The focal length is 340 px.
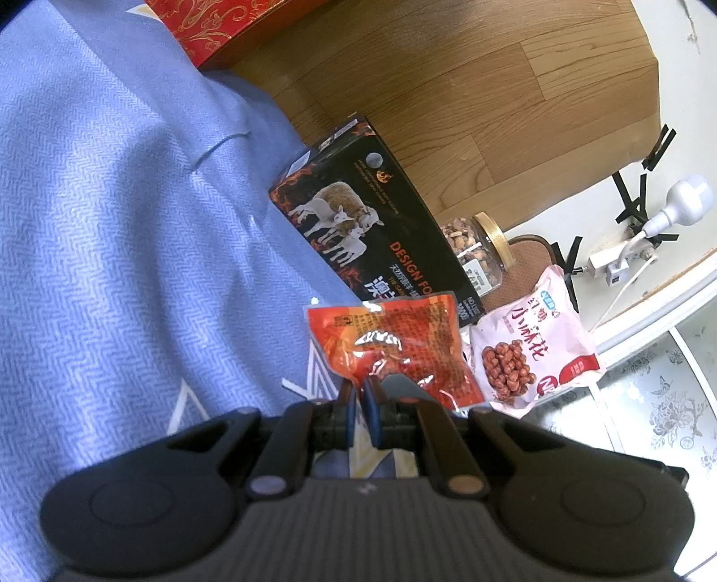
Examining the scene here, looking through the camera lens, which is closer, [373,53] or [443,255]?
[443,255]

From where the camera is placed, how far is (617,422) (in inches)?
22.86

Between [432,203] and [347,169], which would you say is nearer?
[347,169]

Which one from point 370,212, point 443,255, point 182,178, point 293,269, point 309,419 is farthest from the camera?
point 443,255

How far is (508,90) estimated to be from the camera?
32.5 centimetres

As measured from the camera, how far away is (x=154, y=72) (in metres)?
0.133

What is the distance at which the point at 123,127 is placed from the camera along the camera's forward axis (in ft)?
0.329

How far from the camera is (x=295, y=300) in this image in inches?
6.91

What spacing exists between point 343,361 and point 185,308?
0.276ft

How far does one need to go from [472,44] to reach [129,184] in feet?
1.278

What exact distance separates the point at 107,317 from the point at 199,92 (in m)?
0.180

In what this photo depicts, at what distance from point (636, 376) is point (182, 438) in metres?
0.904

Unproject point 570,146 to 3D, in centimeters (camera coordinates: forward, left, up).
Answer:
(37.3, -29.3, 23.2)

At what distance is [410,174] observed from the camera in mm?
418

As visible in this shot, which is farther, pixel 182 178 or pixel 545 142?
pixel 545 142

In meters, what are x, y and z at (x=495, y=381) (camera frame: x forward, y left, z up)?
(0.536, -0.222, -0.128)

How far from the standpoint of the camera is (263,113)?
26.0 centimetres

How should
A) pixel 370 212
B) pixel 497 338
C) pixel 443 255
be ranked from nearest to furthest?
1. pixel 370 212
2. pixel 443 255
3. pixel 497 338

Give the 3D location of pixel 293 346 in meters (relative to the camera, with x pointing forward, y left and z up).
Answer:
(0.159, 0.036, -0.019)

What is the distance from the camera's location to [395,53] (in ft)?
0.987

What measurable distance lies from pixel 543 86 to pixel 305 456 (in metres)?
0.467

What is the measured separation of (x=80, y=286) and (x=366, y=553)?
0.322 feet

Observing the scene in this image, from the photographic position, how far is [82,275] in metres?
0.071
